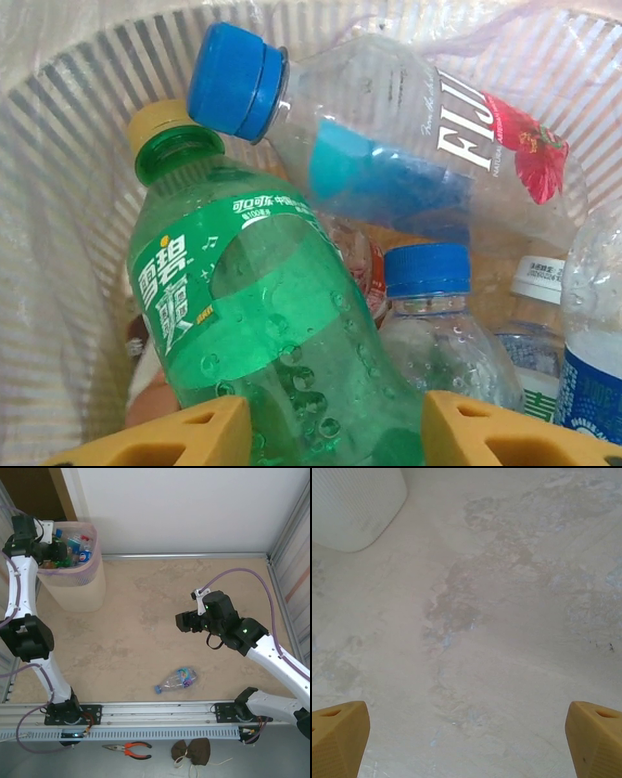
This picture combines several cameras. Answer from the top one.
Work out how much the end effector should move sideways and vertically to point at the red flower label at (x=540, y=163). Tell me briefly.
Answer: Just 0.077 meters to the right and 0.035 meters up.
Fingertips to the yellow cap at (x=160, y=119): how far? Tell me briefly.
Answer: Something like 0.107 meters.
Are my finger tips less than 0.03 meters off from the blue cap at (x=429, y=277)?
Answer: no
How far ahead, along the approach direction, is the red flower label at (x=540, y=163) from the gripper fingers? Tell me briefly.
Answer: The red flower label at (x=540, y=163): 0.087 meters.
